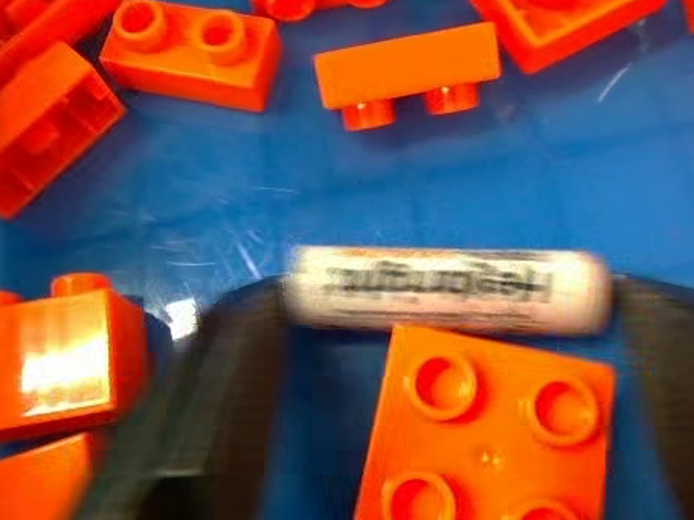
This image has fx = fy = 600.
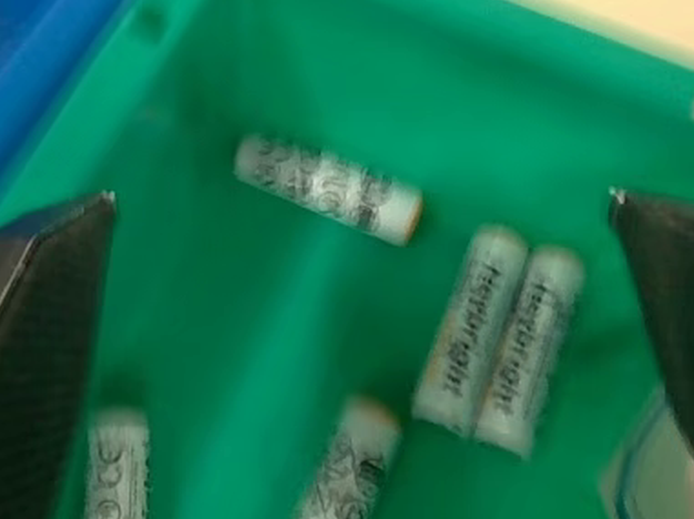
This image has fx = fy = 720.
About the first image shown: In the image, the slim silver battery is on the right.
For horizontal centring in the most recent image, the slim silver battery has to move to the left.
